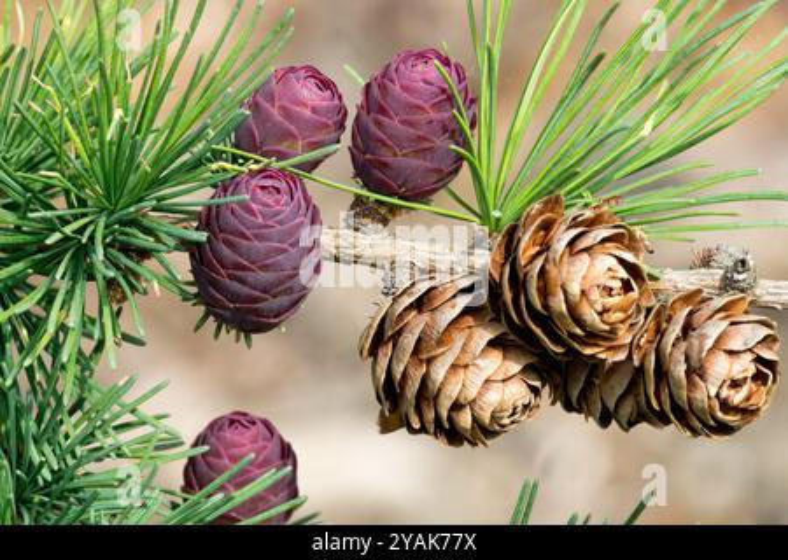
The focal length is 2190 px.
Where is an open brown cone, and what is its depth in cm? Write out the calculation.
Position in the image: (683, 370)
Edges: (557, 399), (778, 347)
Span in the image = sqrt((778 - 557)^2 + (399 - 347)^2) = 227 px
Actual span ≈ 3.3 cm
Depth = focal length * actual span / span in the image = 2190 * 3.3 / 227 = 31.8 cm
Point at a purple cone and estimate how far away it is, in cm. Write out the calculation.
Position in the image: (258, 252)
Edges: (239, 329), (279, 172)
Span in the image = sqrt((279 - 239)^2 + (329 - 172)^2) = 162 px
Actual span ≈ 2.3 cm
Depth = focal length * actual span / span in the image = 2190 * 2.3 / 162 = 31.1 cm
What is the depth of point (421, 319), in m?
0.318
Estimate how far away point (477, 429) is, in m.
0.318
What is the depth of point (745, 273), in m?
0.339
